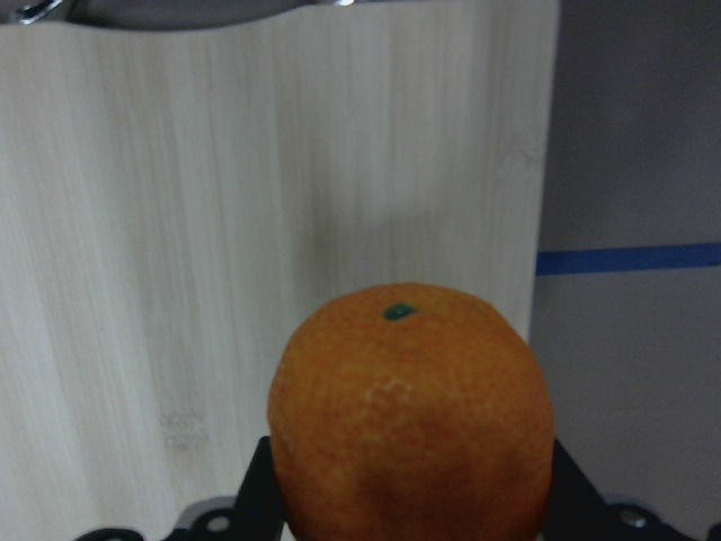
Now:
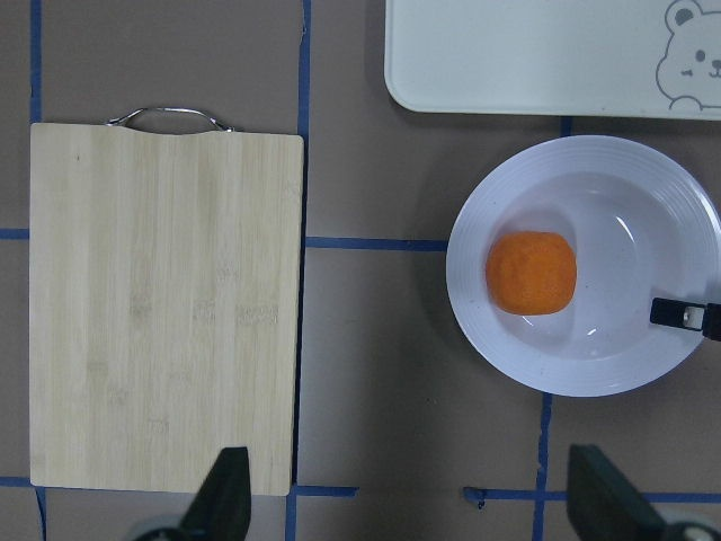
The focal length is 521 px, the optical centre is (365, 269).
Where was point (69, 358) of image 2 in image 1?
out of view
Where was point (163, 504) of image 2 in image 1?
out of view
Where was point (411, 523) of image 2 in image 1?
out of view
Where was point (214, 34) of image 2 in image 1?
out of view
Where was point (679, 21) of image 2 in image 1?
out of view
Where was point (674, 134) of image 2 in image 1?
out of view
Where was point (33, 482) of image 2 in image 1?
out of view
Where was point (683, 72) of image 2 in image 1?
out of view
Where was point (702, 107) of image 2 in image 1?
out of view
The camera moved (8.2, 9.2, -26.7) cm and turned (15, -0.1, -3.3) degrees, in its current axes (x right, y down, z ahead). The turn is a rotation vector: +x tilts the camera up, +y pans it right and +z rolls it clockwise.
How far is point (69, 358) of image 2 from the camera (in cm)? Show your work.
Same point in image 1: out of view, so can't triangulate
Depth by eye: about 46.7 cm
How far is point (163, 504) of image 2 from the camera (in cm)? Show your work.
Same point in image 1: out of view, so can't triangulate
Depth by eye: about 49.4 cm
